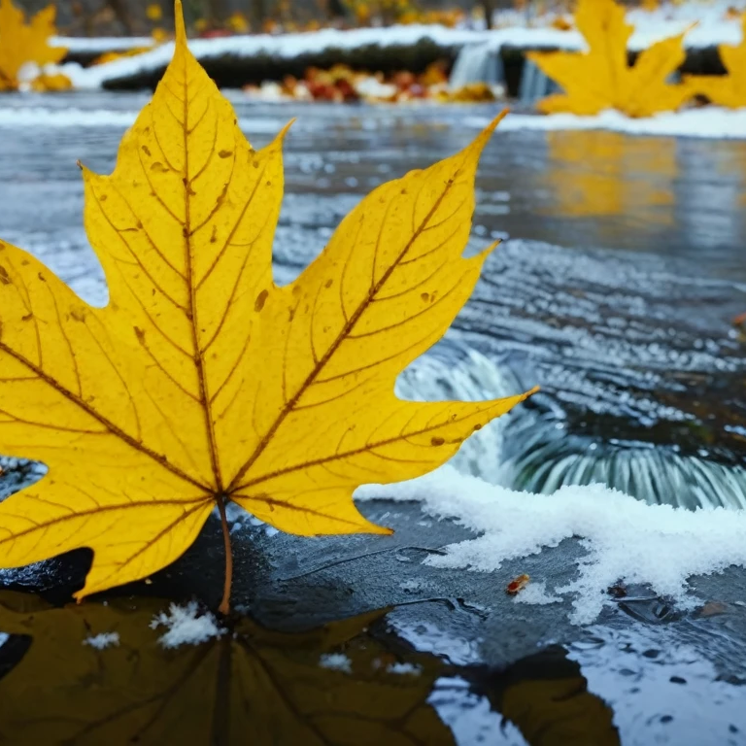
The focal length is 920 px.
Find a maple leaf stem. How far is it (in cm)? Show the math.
Location: (227, 570)
Endpoints: (224, 508), (226, 613)
Size in the image = sqrt((226 - 224)^2 + (613 - 508)^2) = 105 px
Physical size: about 2.5 cm
Depth = focal length * physical size / size in the image = 920 * 2.5 / 105 = 21.9 cm
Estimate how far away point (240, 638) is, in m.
0.214
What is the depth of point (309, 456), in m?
0.214
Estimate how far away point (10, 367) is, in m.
0.202
